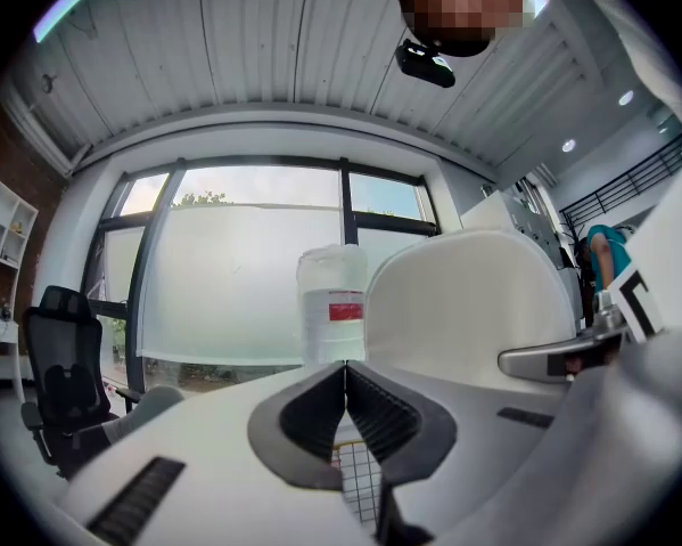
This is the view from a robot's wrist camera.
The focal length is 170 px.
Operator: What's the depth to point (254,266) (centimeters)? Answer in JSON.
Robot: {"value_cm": 115.4}
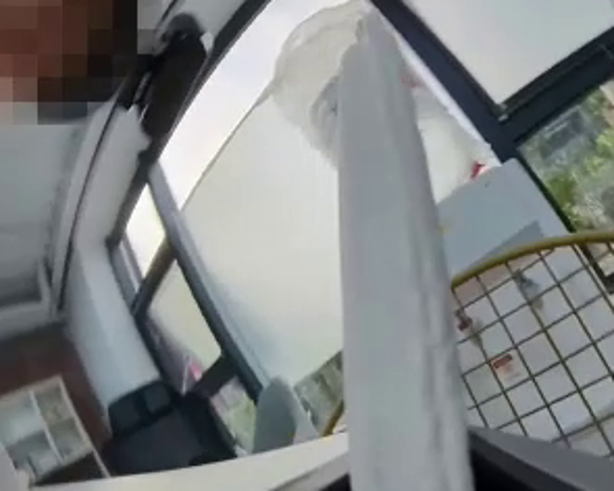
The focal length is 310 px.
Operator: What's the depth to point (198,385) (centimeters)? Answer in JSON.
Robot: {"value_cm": 212.6}
